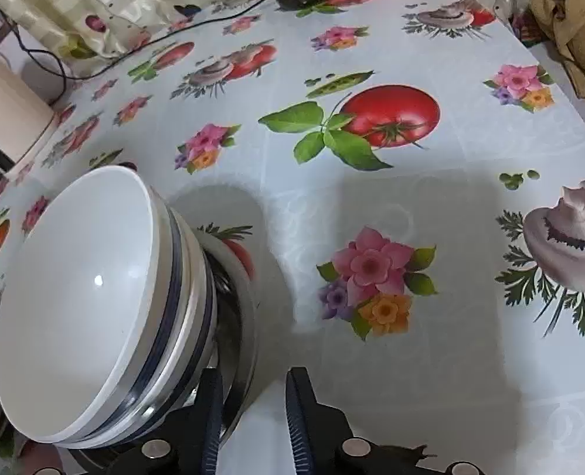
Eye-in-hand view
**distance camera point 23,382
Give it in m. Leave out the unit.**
0.109

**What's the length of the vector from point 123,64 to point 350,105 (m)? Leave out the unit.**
0.475

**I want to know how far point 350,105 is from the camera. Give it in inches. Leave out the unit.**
9.6

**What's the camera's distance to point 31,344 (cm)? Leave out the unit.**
12.5

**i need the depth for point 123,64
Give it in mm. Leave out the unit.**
523

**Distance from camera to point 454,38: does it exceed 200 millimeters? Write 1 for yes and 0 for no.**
1

